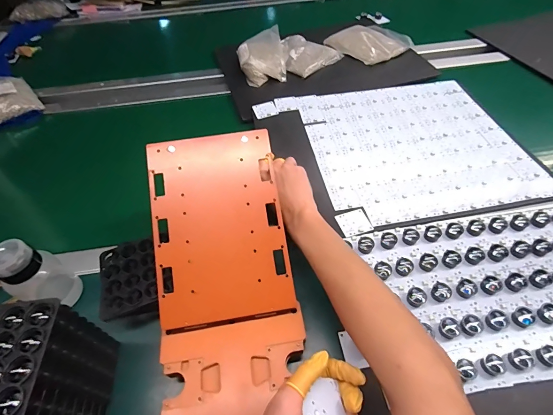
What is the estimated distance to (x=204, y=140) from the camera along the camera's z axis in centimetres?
42.0

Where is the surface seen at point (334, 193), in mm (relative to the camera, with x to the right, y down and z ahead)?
(98, -24, 539)

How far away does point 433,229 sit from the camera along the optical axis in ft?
1.52

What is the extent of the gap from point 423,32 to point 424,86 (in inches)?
22.23

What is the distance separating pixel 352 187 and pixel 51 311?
44.4 cm

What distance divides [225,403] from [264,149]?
0.30 meters

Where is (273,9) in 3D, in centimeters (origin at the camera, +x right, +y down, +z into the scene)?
(-0.9, -72.6, 115.4)

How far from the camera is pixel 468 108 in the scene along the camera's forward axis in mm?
663

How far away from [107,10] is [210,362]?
3.963 ft

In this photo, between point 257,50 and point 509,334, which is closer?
point 509,334

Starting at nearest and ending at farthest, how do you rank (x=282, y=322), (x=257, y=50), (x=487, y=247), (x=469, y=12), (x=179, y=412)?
(x=179, y=412) < (x=282, y=322) < (x=487, y=247) < (x=257, y=50) < (x=469, y=12)

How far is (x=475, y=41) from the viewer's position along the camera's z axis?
83.7 centimetres

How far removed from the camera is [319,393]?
0.29 meters

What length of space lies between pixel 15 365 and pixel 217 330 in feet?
0.62

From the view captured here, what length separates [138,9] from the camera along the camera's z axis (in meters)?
1.09

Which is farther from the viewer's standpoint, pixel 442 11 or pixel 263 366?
pixel 442 11

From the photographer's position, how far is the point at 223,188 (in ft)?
1.33

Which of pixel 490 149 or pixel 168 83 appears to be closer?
pixel 490 149

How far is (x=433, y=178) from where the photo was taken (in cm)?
54.9

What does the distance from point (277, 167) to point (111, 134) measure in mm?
517

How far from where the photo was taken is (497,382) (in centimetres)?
35.2

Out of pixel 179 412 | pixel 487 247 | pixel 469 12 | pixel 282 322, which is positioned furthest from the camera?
pixel 469 12

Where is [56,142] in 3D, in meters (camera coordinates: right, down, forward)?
(-0.530, -0.157, 0.759)
